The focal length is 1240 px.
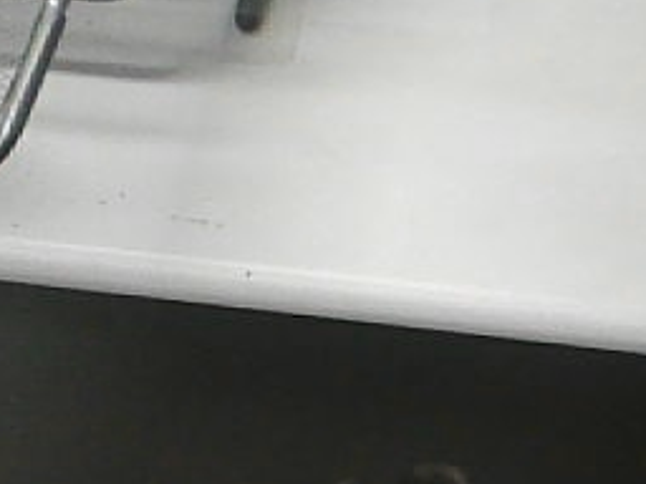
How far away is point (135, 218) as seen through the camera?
0.466 metres

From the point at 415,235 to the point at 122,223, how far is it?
109 mm

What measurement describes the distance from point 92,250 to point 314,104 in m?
0.102

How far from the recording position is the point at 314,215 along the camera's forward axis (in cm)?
46.1

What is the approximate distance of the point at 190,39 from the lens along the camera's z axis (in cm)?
50.6

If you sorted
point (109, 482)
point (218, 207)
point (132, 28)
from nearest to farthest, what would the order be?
point (218, 207) → point (132, 28) → point (109, 482)

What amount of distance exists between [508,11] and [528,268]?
11.9 cm

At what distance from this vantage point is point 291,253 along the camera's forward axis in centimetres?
45.3

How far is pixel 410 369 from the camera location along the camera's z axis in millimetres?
1109

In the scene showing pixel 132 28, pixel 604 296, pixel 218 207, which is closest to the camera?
pixel 604 296

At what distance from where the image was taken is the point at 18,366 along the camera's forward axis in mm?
1255

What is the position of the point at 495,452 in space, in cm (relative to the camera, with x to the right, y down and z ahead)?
(16.4, 20.0, 117.6)

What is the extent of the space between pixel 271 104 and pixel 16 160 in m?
0.099

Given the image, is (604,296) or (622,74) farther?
(622,74)

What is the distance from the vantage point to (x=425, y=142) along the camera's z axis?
1.553 feet

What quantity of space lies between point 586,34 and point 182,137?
16.6 cm

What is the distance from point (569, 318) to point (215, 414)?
0.826m

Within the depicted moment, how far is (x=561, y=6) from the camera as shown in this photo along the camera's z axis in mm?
502

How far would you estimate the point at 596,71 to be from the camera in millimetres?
484

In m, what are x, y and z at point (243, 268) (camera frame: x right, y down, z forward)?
(-0.029, 0.010, 0.453)

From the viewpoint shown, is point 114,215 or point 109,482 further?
point 109,482

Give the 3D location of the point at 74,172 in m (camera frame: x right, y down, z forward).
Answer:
(-0.094, -0.026, 0.478)
